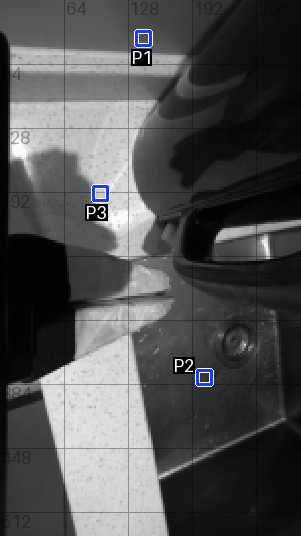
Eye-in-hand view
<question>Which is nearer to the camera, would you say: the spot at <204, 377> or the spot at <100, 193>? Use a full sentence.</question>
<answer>Between the spot at <204, 377> and the spot at <100, 193>, the one more in the foreground is the spot at <100, 193>.</answer>
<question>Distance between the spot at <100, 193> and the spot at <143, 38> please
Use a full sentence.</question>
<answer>The vector from the spot at <100, 193> to the spot at <143, 38> has a length of 12.7 centimetres.</answer>
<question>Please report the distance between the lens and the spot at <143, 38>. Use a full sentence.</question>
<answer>The range from the camera to the spot at <143, 38> is 20.7 centimetres.</answer>
